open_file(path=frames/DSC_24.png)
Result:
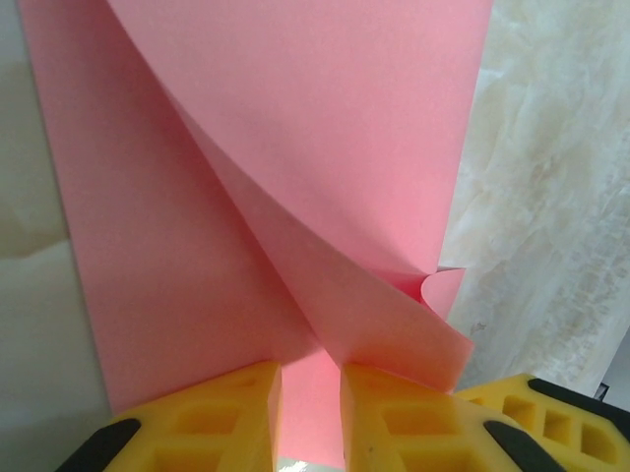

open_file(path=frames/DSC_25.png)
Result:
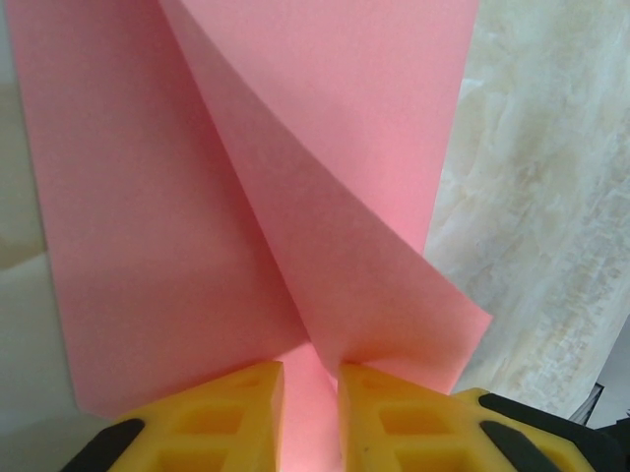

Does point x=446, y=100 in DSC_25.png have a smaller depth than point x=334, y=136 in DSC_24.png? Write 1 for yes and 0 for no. 0
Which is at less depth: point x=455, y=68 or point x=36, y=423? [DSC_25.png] Point x=36, y=423.
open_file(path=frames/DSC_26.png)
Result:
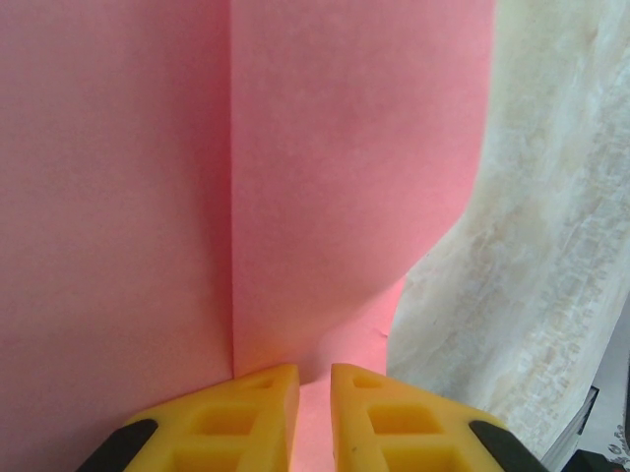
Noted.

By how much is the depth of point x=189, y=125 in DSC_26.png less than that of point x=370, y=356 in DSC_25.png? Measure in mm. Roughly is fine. 34mm.
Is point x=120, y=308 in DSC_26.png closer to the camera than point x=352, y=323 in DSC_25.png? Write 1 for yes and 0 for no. 1
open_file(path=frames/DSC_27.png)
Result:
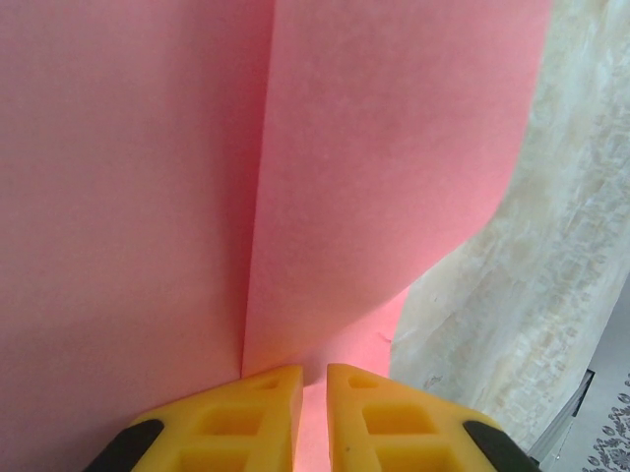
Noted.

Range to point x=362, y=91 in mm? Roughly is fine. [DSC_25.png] 83mm.
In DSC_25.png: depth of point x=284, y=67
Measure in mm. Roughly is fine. 70mm.
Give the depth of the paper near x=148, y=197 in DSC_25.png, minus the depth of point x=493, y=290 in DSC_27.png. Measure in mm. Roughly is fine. -100mm.
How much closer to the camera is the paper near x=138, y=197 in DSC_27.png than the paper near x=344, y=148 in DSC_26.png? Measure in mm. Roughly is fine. 26mm.
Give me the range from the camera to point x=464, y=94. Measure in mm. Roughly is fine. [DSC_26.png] 101mm.
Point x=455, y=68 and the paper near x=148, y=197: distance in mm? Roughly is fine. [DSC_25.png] 84mm.
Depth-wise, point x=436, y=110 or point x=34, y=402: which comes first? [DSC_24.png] Point x=34, y=402.
